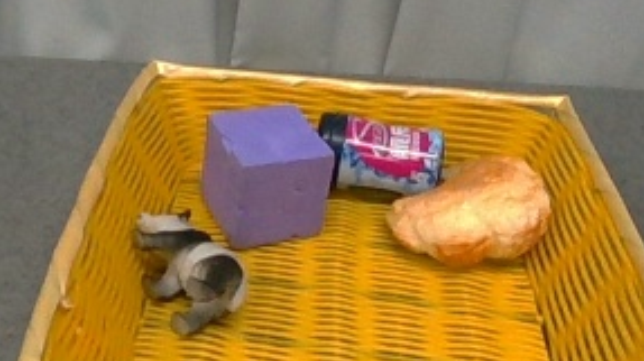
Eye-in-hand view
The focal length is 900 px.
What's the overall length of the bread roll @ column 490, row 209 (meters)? 0.081
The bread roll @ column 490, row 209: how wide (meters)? 0.053
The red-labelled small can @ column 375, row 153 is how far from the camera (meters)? 0.551
